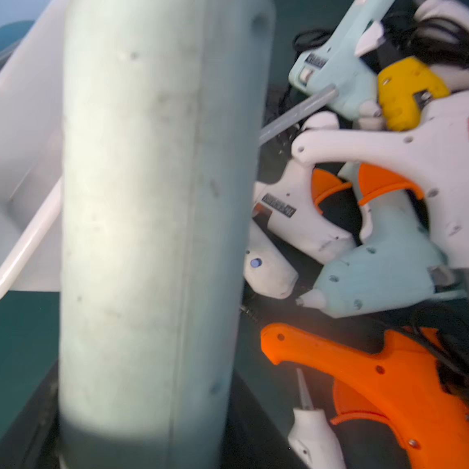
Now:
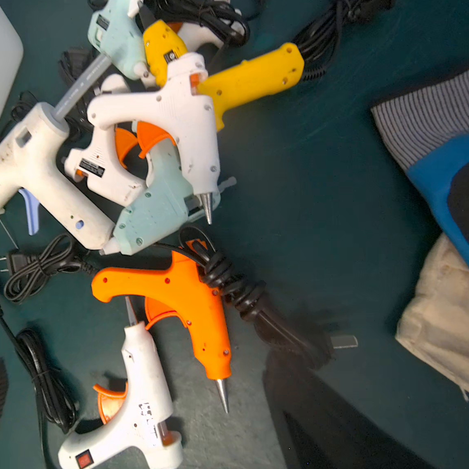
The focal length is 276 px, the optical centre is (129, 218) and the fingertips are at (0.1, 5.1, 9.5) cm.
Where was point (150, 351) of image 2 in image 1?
[336, 456]
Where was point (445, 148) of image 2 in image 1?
out of view
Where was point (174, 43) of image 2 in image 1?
[432, 82]
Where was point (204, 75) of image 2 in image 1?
out of view
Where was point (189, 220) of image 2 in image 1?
[433, 298]
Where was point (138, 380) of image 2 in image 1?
out of view
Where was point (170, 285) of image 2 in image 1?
[384, 377]
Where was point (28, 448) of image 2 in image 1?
out of view
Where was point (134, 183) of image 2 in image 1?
[337, 234]
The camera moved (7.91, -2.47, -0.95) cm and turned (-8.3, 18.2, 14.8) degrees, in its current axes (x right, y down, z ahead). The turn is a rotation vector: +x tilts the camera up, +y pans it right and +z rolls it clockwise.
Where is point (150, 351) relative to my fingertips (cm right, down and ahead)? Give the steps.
In image 1: (336, 456)
Lens distortion: small
Corrected for the turn = (336, 456) rotated by (8.3, -18.2, -14.8) degrees = (246, 327)
Parallax in x = 246 - 150 = 96 px
Pixels from centre = 246 - 129 = 117 px
Depth = (focal length * move right - pixels from centre * move ahead) / parallax = (276 * 7.91 - 117 * (-0.95)) / 96 = (2183.16 - (-111.15)) / 96 = 2294.31 / 96 = 23.9 cm
Right of the camera ≈ 1.8 cm
Down from the camera ≈ 10.8 cm
From the fingertips = (right, down, depth) - fingertips = (1.8, 10.8, 23.9) - (0.1, 5.1, 9.5) = (1.7, 5.7, 14.4) cm
If I closed now, would that point be between the fingertips? no
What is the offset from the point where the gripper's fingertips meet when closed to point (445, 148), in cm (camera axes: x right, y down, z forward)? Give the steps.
In image 1: out of view, so can't triangulate
Estimated depth ≈ 19.8 cm
Right of the camera ≈ 22.8 cm
Down from the camera ≈ -4.6 cm
From the fingertips = (right, down, depth) - fingertips = (22.8, -4.6, 19.8) - (0.1, 5.1, 9.5) = (22.7, -9.7, 10.3) cm
If I closed now, would that point be between the fingertips? no
